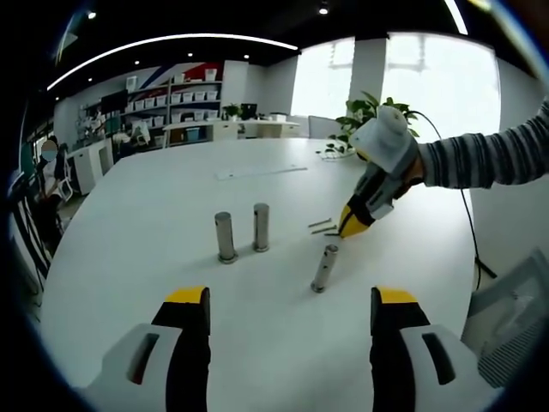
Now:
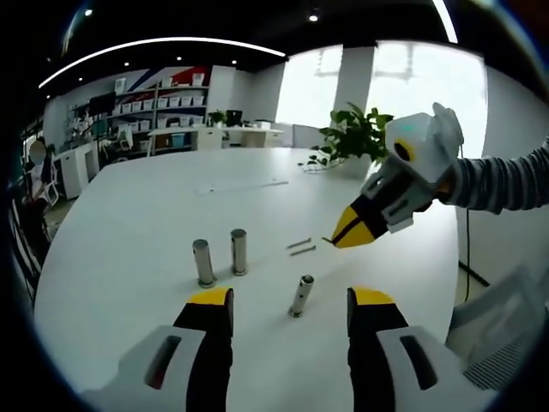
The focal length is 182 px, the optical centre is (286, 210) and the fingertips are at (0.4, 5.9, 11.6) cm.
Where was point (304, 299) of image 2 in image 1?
[328, 271]
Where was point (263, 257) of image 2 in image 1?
[284, 235]
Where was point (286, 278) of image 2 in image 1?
[308, 256]
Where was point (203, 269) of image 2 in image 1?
[224, 244]
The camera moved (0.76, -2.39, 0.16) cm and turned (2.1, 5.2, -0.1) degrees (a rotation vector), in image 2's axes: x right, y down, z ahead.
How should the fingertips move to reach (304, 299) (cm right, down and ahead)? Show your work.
Match in image 1: (328, 271)
Lens distortion: too large to triangulate
Depth by eye ≈ 17.6 cm
Right of the camera ≈ 2.0 cm
Down from the camera ≈ 9.4 cm
From the fingertips = (right, down, depth) - fingertips = (2.0, 9.4, 17.6) - (0.4, 5.9, 11.6) = (1.6, 3.5, 6.0) cm
Between the fingers? no
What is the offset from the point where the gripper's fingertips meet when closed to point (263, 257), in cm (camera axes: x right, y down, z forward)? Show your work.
Match in image 1: (284, 235)
Lens distortion: too large to triangulate
Depth by eye ≈ 27.5 cm
Right of the camera ≈ -3.5 cm
Down from the camera ≈ 7.4 cm
From the fingertips = (right, down, depth) - fingertips = (-3.5, 7.4, 27.5) - (0.4, 5.9, 11.6) = (-3.9, 1.5, 15.9) cm
Between the fingers? no
